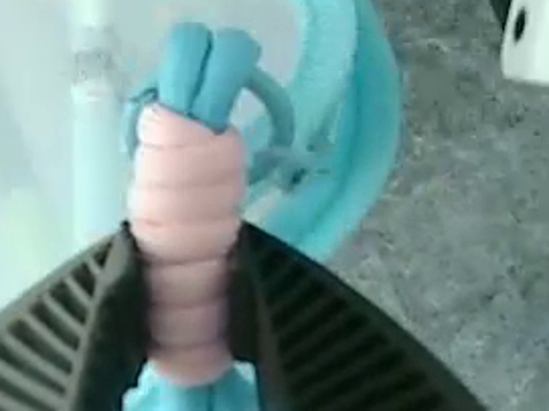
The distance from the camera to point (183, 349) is 0.125m.
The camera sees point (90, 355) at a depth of 0.102m.
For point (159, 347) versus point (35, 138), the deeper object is point (35, 138).
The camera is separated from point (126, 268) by 0.119m.
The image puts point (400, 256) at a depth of 0.281m.
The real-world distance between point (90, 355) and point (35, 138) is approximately 0.209m.
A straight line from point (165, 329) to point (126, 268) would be 0.011m long.
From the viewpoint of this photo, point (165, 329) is 0.124m away.
